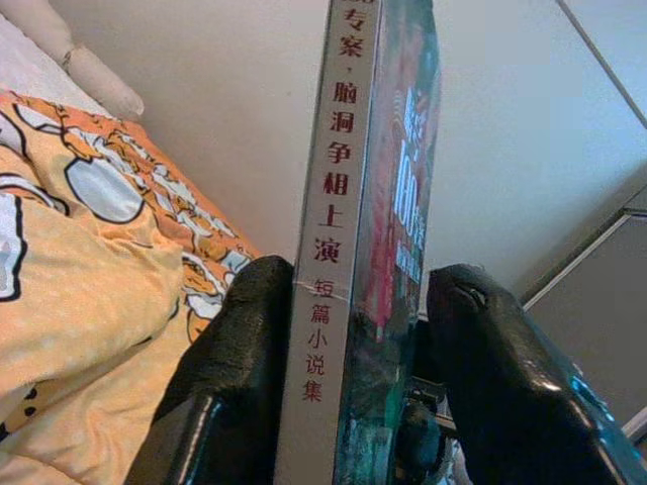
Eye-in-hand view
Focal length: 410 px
From the camera's point of view, is point [519, 355] more than 5.5 in away?
Nope.
Work out how far point [67, 399] is from the camera's viewpoint. Roughly is fine.
It's roughly 15 in from the lens.
For point [155, 201] and point [307, 309], which is farther from the camera?
Point [155, 201], by depth.
I'd like the distance from the camera to point [349, 80]. Roughly is fine.
I'd say 3 in.
Compare point [114, 125] with point [373, 67]: which one is closer to the camera?
That's point [373, 67].
